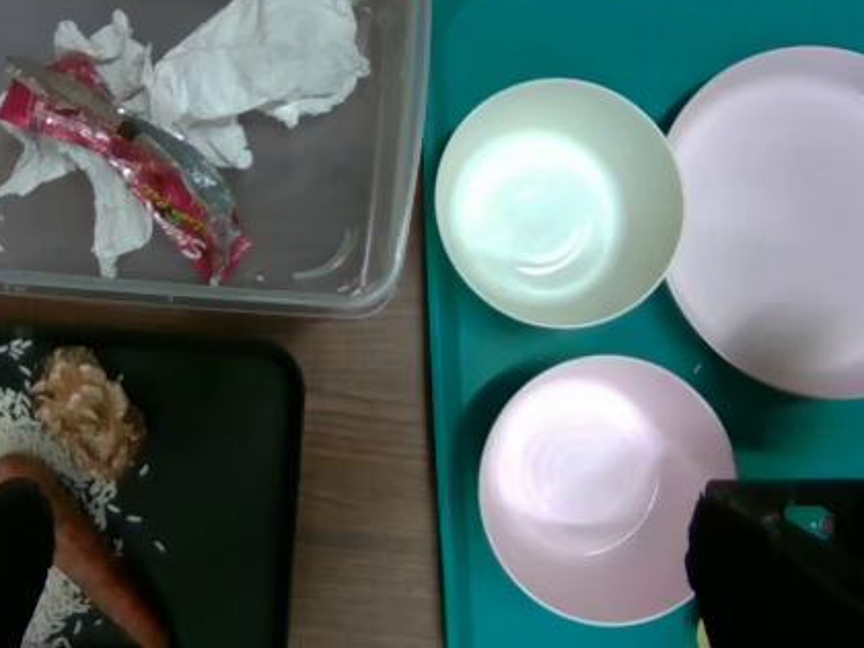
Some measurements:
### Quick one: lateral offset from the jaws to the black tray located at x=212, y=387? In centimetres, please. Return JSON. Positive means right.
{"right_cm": -8.2}

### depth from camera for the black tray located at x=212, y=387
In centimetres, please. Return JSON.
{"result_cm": 34.6}

